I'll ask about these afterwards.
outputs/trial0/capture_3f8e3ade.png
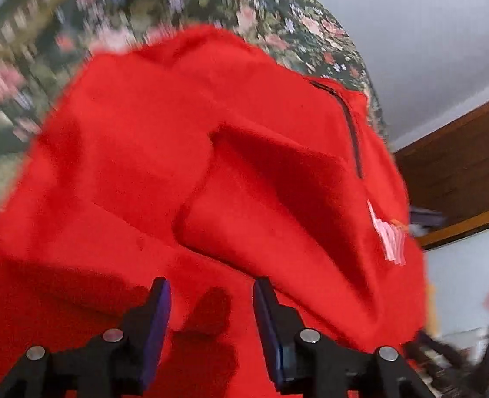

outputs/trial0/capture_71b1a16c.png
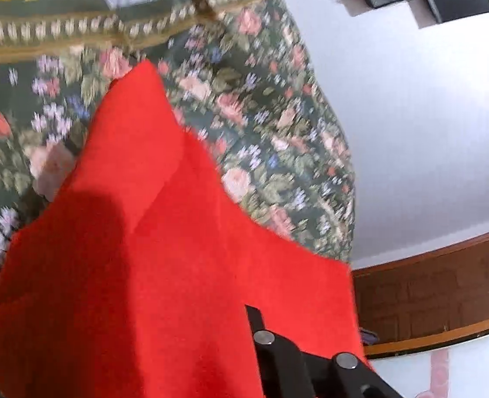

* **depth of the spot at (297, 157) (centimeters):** 47.8
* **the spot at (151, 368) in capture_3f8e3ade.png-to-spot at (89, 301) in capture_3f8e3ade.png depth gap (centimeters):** 5.2
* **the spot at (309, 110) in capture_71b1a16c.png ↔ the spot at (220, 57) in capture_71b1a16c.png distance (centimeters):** 28.2
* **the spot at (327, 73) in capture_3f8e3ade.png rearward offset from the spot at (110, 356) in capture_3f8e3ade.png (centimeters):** 31.4
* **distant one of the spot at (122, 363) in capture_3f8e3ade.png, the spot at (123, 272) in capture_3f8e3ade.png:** spot at (123, 272) in capture_3f8e3ade.png
